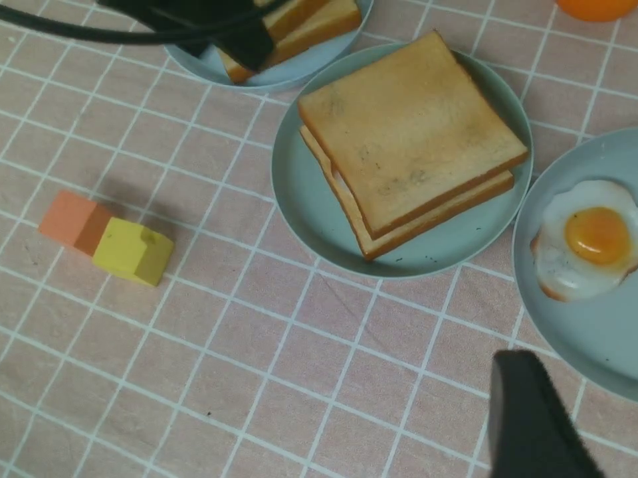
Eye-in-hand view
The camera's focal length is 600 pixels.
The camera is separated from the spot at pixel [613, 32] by 17.4 inches.
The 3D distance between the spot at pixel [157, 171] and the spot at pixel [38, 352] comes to 6.3 inches.
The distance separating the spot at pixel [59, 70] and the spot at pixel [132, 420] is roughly 12.3 inches.
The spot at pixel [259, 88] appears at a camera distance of 18.5 inches.
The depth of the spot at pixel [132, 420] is 16.5 inches.
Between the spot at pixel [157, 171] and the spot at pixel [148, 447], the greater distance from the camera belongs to the spot at pixel [157, 171].
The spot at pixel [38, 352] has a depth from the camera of 17.9 inches.
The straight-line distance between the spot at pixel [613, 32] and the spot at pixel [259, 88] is 10.6 inches.
